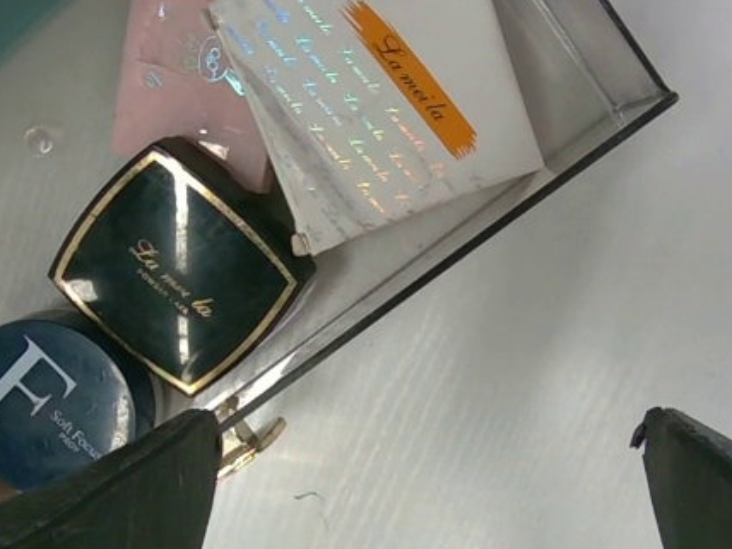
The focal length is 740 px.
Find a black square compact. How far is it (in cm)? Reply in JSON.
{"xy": [180, 264], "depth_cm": 22.9}
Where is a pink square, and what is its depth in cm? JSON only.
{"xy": [177, 29], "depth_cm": 22.7}
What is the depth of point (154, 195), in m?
0.22
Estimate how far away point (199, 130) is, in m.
0.23
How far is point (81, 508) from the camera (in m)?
0.09
